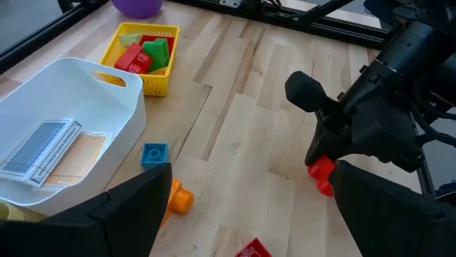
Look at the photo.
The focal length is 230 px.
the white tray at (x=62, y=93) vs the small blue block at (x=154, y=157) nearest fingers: the small blue block
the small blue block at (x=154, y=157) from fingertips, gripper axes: 11.3 centimeters to the left, 8.4 centimeters down, 18.2 centimeters forward
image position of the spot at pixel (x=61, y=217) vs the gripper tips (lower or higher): lower
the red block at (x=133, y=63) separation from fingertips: 33.4 centimeters
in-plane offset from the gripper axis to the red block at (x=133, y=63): 16.7 centimeters to the left, 3.1 centimeters up
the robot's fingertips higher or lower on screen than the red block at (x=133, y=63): lower
